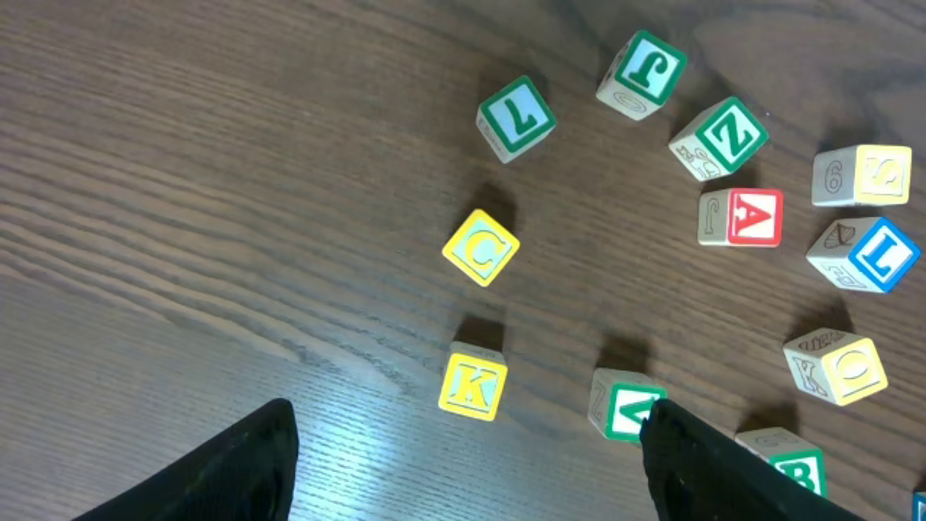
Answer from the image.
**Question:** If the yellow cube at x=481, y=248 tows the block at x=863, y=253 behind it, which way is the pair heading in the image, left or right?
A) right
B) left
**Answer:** B

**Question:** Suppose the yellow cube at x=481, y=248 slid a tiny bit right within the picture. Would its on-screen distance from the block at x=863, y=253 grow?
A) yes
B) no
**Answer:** B

